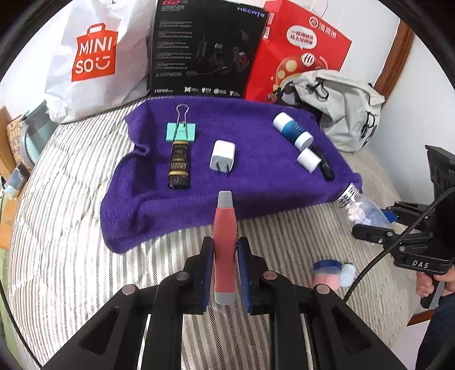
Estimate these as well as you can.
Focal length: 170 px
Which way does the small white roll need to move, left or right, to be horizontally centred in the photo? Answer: left
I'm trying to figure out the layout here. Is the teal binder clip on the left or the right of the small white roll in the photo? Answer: left
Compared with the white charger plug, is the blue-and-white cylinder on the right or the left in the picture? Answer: right
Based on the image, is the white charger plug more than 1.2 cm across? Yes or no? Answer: yes
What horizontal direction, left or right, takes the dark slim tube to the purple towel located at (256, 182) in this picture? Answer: right
